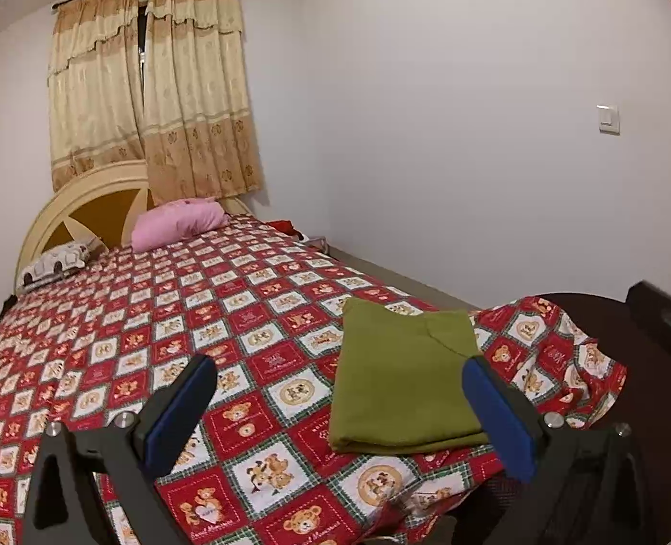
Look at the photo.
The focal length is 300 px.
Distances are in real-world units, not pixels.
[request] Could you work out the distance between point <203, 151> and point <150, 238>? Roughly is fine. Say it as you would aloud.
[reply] seventy-five centimetres
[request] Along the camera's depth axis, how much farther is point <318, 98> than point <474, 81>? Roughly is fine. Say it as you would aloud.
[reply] ninety-three centimetres
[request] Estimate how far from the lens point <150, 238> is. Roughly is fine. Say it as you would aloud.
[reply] one hundred twenty-five centimetres
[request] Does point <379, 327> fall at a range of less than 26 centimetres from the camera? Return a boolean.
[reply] false
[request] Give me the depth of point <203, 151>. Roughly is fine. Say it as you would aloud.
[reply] one hundred sixty-seven centimetres
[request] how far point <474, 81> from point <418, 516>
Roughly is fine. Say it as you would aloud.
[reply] one hundred forty centimetres
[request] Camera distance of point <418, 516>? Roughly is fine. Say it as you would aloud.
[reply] twenty-four centimetres
